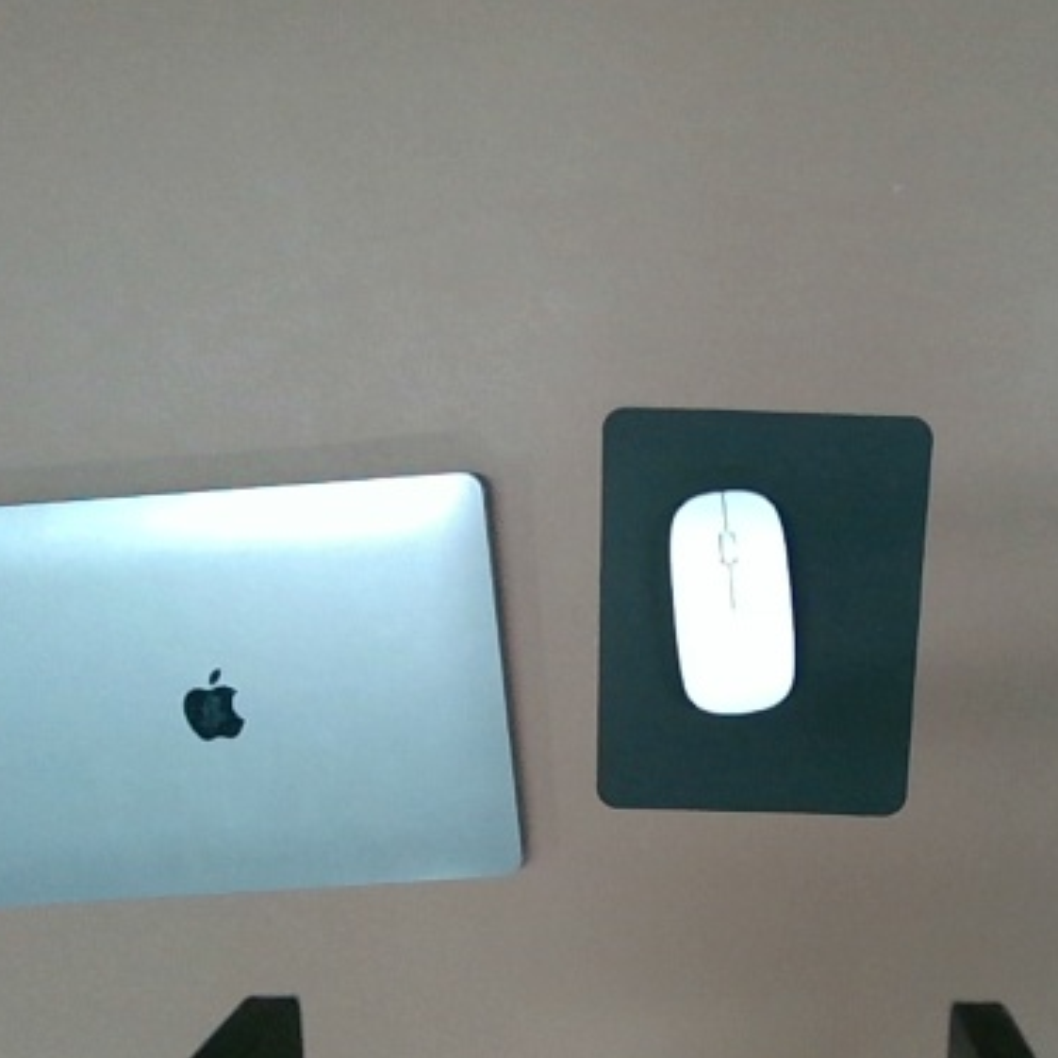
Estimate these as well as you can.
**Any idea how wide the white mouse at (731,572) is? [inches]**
I'd say 2.3 inches.

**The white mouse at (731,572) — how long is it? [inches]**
I'd say 4.3 inches.

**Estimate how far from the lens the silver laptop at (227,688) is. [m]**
The depth is 0.562 meters.

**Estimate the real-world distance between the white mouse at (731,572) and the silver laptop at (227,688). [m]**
Around 0.265 meters, point to point.

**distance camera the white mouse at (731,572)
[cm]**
Its depth is about 53.4 centimeters.

